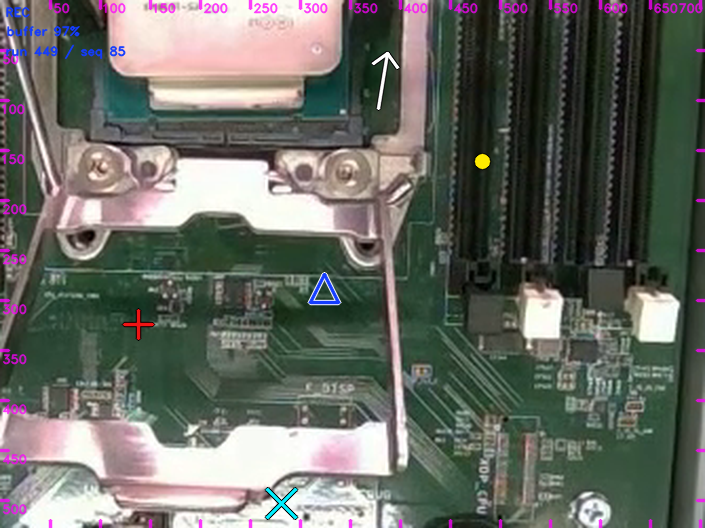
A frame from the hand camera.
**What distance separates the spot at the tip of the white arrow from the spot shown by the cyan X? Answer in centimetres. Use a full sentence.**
From the spot at the tip of the white arrow to the spot shown by the cyan X it is 9.0 centimeters.

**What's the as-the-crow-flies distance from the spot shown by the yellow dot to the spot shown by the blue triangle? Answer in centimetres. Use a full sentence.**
The estimated distance from the spot shown by the blue triangle to the spot shown by the yellow dot is 3.9 centimeters.

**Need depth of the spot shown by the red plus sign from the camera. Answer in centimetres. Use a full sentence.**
The camera depth at the spot shown by the red plus sign is 16.2 centimeters.

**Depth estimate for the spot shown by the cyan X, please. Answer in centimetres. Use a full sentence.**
The spot shown by the cyan X has a depth from the camera of 16.4 centimeters.

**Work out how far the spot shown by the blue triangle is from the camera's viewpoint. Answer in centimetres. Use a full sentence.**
The estimated depth of the spot shown by the blue triangle from the camera is 16.5 centimeters.

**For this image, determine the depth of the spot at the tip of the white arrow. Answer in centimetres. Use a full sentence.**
The spot at the tip of the white arrow is at a depth of 16.4 centimeters.

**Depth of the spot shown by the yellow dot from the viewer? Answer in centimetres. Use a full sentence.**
The range from the camera to the spot shown by the yellow dot is 16.5 centimeters.

